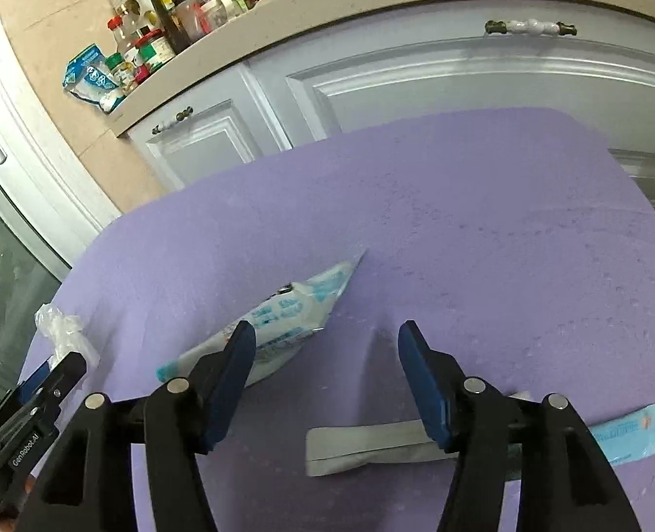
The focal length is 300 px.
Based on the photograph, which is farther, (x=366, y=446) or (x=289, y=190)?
(x=289, y=190)

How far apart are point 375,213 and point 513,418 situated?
15.8 centimetres

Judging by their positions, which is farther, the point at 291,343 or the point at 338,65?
the point at 338,65

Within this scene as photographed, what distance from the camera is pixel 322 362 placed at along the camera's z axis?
0.480 ft

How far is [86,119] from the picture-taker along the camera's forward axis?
46.0cm

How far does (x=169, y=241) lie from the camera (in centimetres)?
29.6

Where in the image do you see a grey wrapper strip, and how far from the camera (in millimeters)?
(366,445), 109 millimeters

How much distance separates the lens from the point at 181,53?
0.346 metres

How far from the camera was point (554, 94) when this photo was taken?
259 mm

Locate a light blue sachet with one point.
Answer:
[625, 440]

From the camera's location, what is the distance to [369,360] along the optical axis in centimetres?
13.7

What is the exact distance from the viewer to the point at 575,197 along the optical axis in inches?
5.59

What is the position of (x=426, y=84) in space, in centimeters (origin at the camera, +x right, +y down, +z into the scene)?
(13.0, -23.6, 32.7)

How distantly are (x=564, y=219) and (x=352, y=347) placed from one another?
0.146 meters

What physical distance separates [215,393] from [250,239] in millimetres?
173

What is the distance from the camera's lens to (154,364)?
0.614ft

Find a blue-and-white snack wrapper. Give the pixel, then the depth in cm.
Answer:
(279,323), 13.6 cm

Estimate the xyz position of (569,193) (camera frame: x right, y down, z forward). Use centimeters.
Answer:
(15.9, -4.5, 14.6)

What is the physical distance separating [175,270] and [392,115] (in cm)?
34.5

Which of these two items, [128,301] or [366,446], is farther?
[128,301]
